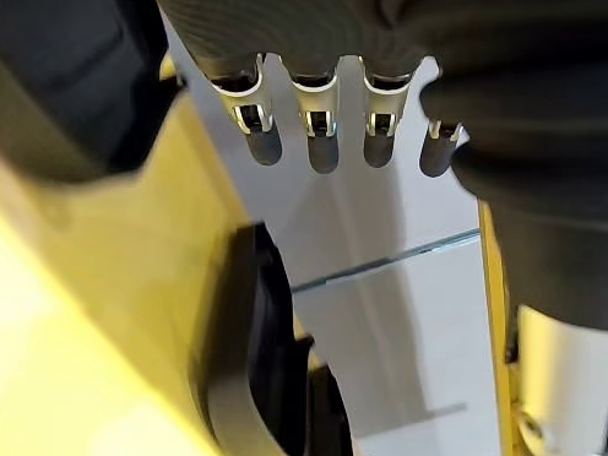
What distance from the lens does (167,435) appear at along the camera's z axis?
0.695 feet

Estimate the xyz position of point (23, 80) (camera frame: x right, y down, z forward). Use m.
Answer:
(-0.117, -0.061, 0.179)

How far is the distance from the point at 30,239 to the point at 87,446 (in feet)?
0.302

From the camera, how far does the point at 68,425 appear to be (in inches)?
6.33

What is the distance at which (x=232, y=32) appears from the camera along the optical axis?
8.7cm

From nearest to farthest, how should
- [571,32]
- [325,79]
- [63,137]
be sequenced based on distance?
1. [571,32]
2. [325,79]
3. [63,137]

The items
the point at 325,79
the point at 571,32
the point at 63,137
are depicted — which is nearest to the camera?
the point at 571,32

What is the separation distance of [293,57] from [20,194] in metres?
0.149

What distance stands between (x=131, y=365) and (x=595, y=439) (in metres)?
0.204

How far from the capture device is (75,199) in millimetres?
210

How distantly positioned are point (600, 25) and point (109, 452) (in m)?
0.219

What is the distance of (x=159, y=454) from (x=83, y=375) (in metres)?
0.065

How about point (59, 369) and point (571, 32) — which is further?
point (59, 369)

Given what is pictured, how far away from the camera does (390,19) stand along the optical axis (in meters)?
0.065

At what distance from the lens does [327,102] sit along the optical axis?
158 millimetres

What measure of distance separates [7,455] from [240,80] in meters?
0.152

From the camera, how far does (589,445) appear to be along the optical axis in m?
0.063

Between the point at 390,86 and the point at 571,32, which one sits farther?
the point at 390,86

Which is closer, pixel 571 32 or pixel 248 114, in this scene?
pixel 571 32

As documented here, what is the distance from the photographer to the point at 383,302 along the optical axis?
1039mm

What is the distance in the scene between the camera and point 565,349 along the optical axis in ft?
0.196

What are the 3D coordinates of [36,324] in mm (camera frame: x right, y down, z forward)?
(-108, 40, 163)

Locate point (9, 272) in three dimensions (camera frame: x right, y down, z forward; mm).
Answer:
(-115, 18, 160)
